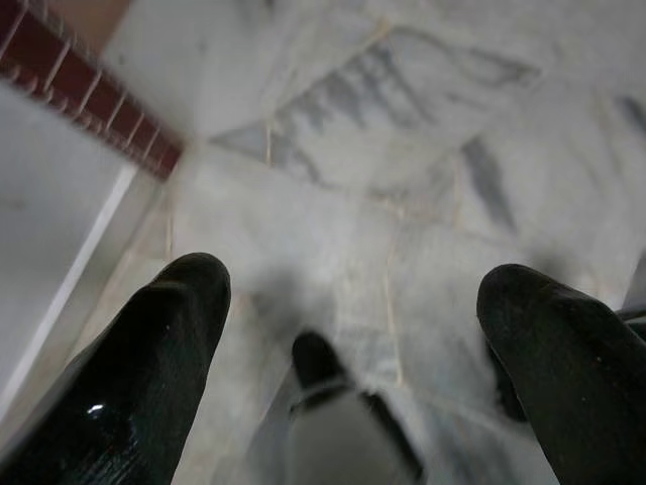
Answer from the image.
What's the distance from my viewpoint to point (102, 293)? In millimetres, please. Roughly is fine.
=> 662 mm
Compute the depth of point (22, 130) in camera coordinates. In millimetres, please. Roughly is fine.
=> 404 mm
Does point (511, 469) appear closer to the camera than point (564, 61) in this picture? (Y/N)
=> Y
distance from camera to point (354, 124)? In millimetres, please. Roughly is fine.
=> 697 mm
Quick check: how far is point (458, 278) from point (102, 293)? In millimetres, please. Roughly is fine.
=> 581 mm
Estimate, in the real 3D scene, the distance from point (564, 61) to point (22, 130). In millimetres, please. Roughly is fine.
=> 839 mm
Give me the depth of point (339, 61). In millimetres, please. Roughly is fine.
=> 710 mm
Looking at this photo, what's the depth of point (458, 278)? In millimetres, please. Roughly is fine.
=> 671 mm
